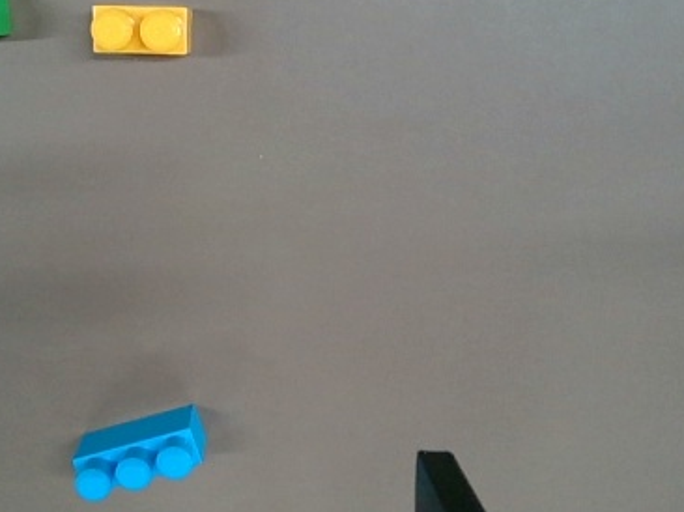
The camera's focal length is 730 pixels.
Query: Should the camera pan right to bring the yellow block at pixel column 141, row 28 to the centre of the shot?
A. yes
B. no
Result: B
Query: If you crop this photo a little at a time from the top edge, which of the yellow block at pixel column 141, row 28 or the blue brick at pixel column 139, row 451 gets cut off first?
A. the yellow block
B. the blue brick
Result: A
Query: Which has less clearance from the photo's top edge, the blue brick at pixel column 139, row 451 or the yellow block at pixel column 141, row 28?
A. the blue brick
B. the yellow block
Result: B
